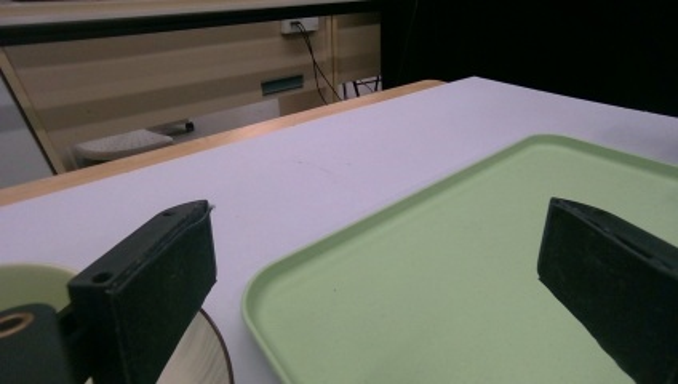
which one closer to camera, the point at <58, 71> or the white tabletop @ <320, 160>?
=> white tabletop @ <320, 160>
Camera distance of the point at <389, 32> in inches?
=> 55.7
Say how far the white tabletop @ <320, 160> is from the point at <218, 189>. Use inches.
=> 4.3
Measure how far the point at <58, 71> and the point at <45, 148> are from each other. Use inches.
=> 9.8
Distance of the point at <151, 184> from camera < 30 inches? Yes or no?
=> Yes.
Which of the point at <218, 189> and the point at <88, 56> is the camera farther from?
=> point at <88, 56>
